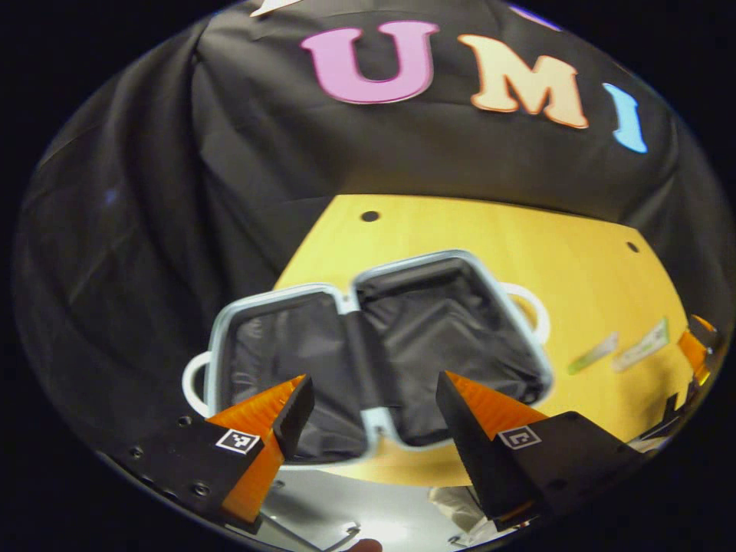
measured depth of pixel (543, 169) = 487 mm
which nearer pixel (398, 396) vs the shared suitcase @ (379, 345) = pixel (398, 396)
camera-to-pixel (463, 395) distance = 106 mm
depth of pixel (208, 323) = 679 mm
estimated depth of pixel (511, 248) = 508 mm
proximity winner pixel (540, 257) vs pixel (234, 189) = pixel (540, 257)
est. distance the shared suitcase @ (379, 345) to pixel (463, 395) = 250 mm
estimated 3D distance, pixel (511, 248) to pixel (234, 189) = 868 mm
